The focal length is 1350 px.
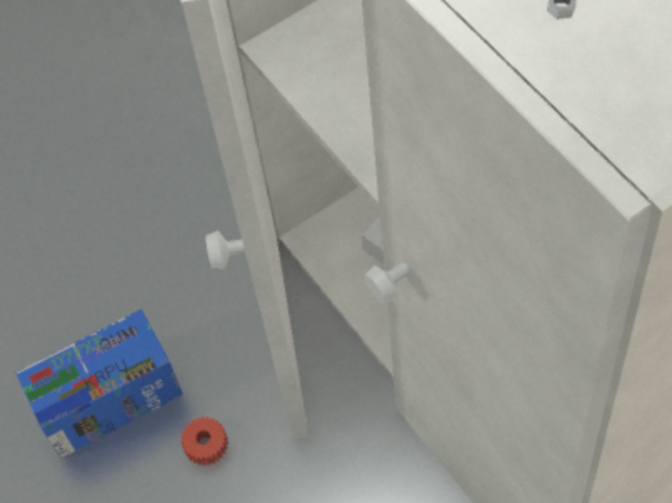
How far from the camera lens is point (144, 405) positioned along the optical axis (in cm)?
122.0

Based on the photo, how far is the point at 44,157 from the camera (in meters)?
1.391

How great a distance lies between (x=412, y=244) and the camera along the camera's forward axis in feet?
2.977

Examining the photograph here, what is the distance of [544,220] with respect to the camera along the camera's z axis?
0.695 metres

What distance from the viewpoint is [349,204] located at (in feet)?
4.346

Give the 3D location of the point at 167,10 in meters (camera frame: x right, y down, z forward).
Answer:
(-0.186, -0.266, 1.481)

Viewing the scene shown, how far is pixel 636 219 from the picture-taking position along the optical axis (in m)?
0.616

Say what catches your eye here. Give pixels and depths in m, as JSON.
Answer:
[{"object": "gear", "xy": [200, 432], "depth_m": 1.208}]

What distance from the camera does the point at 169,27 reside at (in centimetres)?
146.8

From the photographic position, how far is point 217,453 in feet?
3.937
